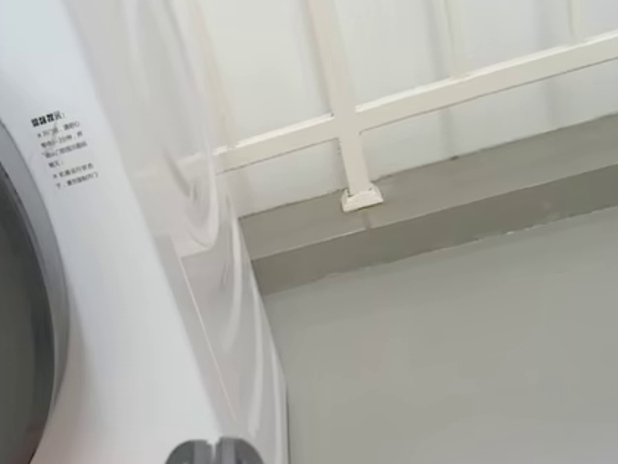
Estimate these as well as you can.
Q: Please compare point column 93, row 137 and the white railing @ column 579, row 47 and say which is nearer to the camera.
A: point column 93, row 137
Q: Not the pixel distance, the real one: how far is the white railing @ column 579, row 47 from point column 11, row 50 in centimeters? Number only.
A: 117
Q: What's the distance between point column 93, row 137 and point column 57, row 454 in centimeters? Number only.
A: 26
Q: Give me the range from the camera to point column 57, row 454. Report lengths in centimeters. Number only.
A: 55
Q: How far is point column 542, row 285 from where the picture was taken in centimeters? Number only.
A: 116
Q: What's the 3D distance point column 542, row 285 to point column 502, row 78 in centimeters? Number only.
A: 44
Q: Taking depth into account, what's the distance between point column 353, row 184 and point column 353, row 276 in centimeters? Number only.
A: 19
